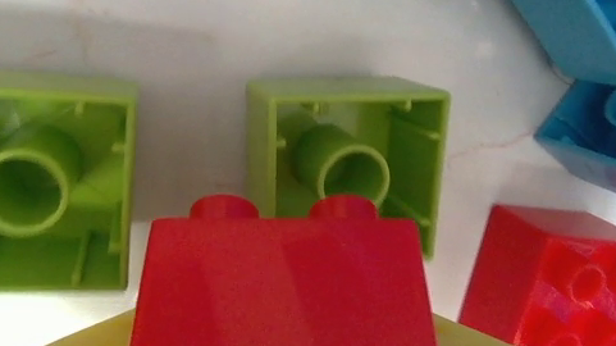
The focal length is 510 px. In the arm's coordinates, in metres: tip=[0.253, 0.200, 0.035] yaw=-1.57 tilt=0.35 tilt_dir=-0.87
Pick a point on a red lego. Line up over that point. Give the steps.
Red lego: pixel (559, 282)
Spot straight below the gripper: (261, 281)
Error right in the image: about 0.060 m
Error up in the image: about 0.002 m
Image right, in the arm's axes = (cos(yaw), sin(yaw)) = (cos(-1.57), sin(-1.57)) = (0.001, -1.000)
Image up, in the arm's axes = (-sin(yaw), cos(yaw)) = (1.000, 0.001)
Move = error right * image right + error up * image up = 0.060 * (0.001, -1.000) + 0.002 * (1.000, 0.001) = (0.002, -0.060) m
New position = tip + move = (0.253, 0.200) + (0.002, -0.060) = (0.255, 0.140) m
Distance to move = sqrt(0.002^2 + (-0.060)^2) = 0.060 m
Lined up already (within 0.02 m)? 0.060 >= 0.02, so no
